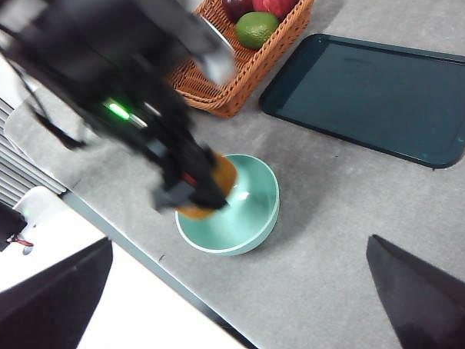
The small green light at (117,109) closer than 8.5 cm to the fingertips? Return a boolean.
False

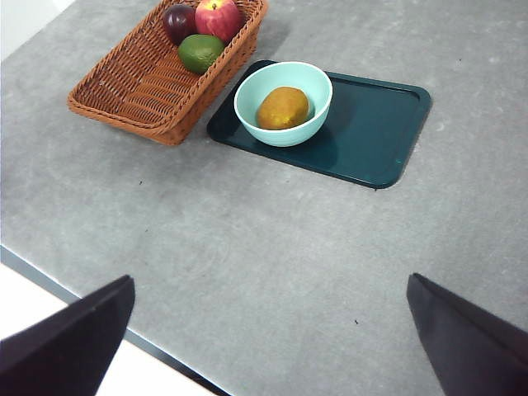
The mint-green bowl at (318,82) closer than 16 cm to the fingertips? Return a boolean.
False

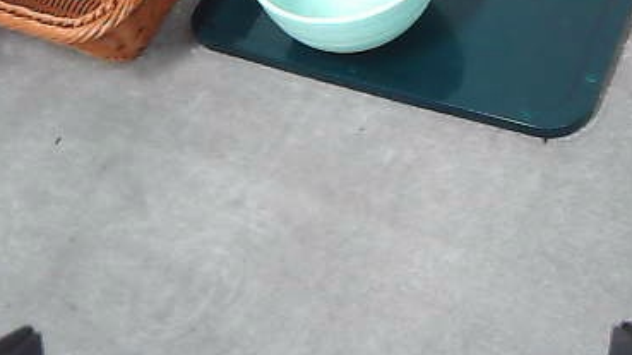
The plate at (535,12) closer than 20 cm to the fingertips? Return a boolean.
False

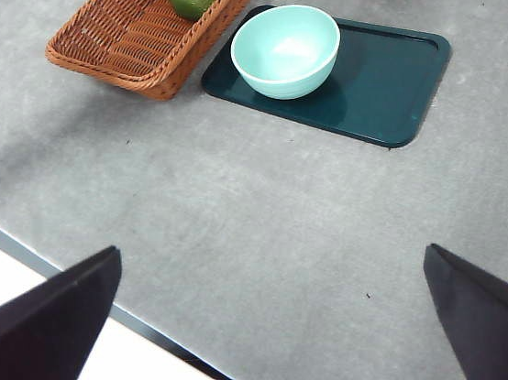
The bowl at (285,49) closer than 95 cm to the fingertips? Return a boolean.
True

